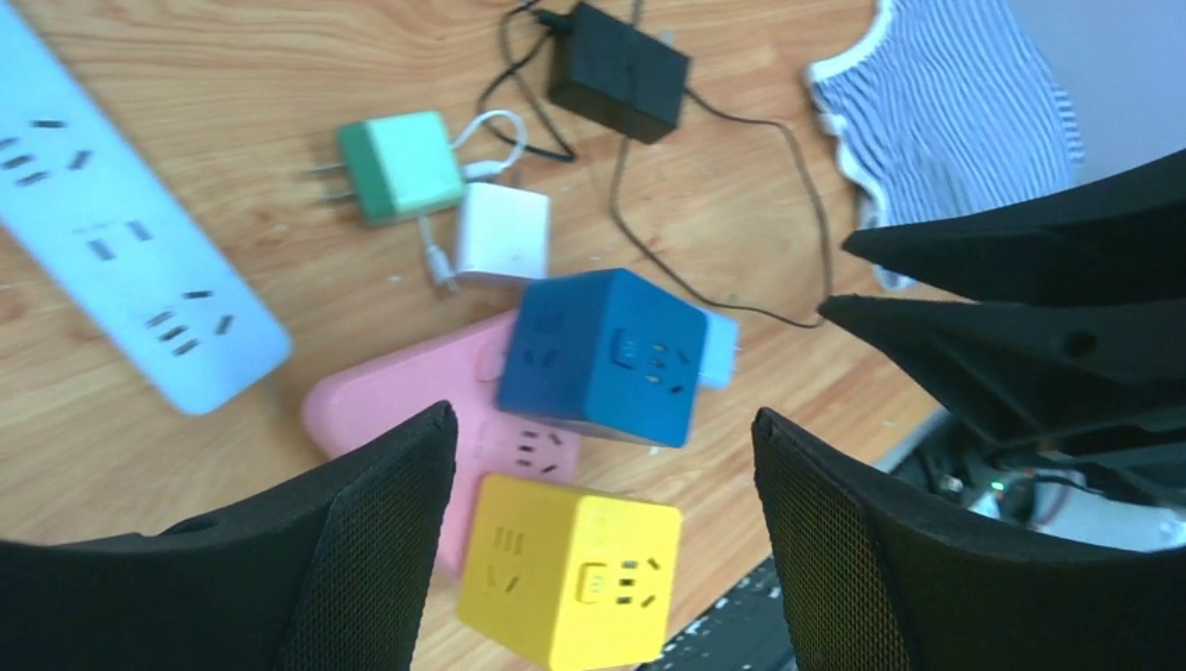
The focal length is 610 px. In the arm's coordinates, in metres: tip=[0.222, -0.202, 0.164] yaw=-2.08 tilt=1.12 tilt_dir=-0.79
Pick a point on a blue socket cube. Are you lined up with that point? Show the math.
Blue socket cube: at (607, 338)
Where the gripper would land if lowered vertically: (440, 427)
Offset right in the image: about 0.034 m
Offset up in the image: about 0.032 m
Image right, in the arm's axes = (cos(yaw), sin(yaw)) = (cos(-2.08), sin(-2.08)) = (-0.487, -0.873)
Image up, in the arm's axes = (-sin(yaw), cos(yaw)) = (0.873, -0.487)
Move = offset right * image right + offset up * image up = 0.034 * (-0.487, -0.873) + 0.032 * (0.873, -0.487) = (0.011, -0.045) m
New position = tip + move = (0.222, -0.202) + (0.011, -0.045) = (0.233, -0.247) m
Distance to move = sqrt(0.011^2 + (-0.045)^2) = 0.046 m
Lined up (within 0.02 m)? 0.046 >= 0.02, so no
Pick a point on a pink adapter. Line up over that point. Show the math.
Pink adapter: at (364, 399)
Where the gripper would land if lowered vertically: (440, 427)
Offset right in the image: about -0.041 m
Offset up in the image: about 0.008 m
Image right, in the arm's axes = (cos(yaw), sin(yaw)) = (cos(-2.08), sin(-2.08)) = (-0.487, -0.873)
Image up, in the arm's axes = (-sin(yaw), cos(yaw)) = (0.873, -0.487)
Move = offset right * image right + offset up * image up = -0.041 * (-0.487, -0.873) + 0.008 * (0.873, -0.487) = (0.027, 0.032) m
New position = tip + move = (0.222, -0.202) + (0.027, 0.032) = (0.249, -0.170) m
Distance to move = sqrt(0.027^2 + 0.032^2) = 0.042 m
Already lined up (within 0.02 m)? 0.042 >= 0.02, so no
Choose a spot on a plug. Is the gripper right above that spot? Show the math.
Plug: at (402, 167)
Where the gripper would land if lowered vertically: (440, 427)
Offset right in the image: about -0.033 m
Offset up in the image: about 0.108 m
Image right, in the arm's axes = (cos(yaw), sin(yaw)) = (cos(-2.08), sin(-2.08)) = (-0.487, -0.873)
Image up, in the arm's axes = (-sin(yaw), cos(yaw)) = (0.873, -0.487)
Move = offset right * image right + offset up * image up = -0.033 * (-0.487, -0.873) + 0.108 * (0.873, -0.487) = (0.110, -0.024) m
New position = tip + move = (0.222, -0.202) + (0.110, -0.024) = (0.332, -0.226) m
Distance to move = sqrt(0.110^2 + (-0.024)^2) = 0.113 m
Lined up (within 0.02 m)? 0.113 >= 0.02, so no
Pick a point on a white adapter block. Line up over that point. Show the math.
White adapter block: at (93, 215)
Where the gripper would land if lowered vertically: (440, 427)
Offset right in the image: about -0.132 m
Offset up in the image: about 0.066 m
Image right, in the arm's axes = (cos(yaw), sin(yaw)) = (cos(-2.08), sin(-2.08)) = (-0.487, -0.873)
Image up, in the arm's axes = (-sin(yaw), cos(yaw)) = (0.873, -0.487)
Move = offset right * image right + offset up * image up = -0.132 * (-0.487, -0.873) + 0.066 * (0.873, -0.487) = (0.122, 0.083) m
New position = tip + move = (0.222, -0.202) + (0.122, 0.083) = (0.344, -0.119) m
Distance to move = sqrt(0.122^2 + 0.083^2) = 0.148 m
Already lined up (within 0.02 m)? 0.148 >= 0.02, so no
